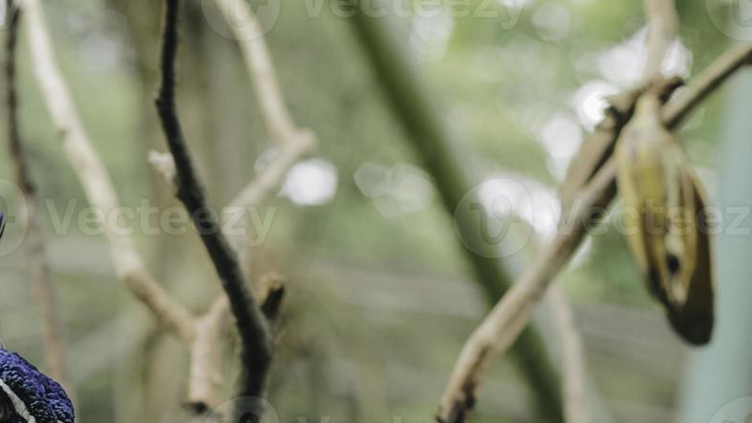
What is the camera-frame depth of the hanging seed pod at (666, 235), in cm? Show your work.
Edge pixels: (647, 94), (690, 345)
Physical span across the view ≈ 10.6 cm
Span in pixels = √((690 − 647)² + (345 − 94)²) = 255 px
Focal length ≈ 3970 px
Depth = focal length × physical span / span in pixels = 3970 × 10.6 / 255 = 165.0 cm
